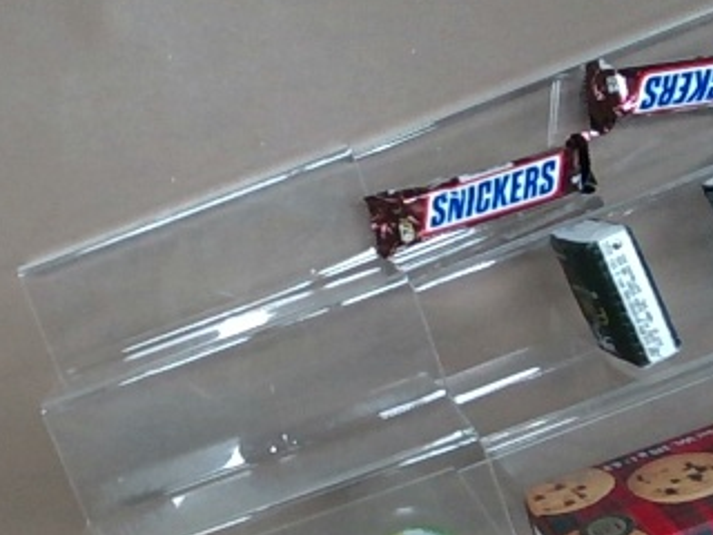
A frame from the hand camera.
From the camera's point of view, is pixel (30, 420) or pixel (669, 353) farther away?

Pixel (30, 420) is farther.

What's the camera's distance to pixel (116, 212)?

56.5 cm or so.

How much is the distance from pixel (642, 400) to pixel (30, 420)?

My estimate is 38.8 cm.

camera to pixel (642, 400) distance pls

Estimated at 54.4 cm.

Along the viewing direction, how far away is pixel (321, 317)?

Approximately 56.7 cm.

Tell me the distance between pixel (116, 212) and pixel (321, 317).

15.0 cm or so.

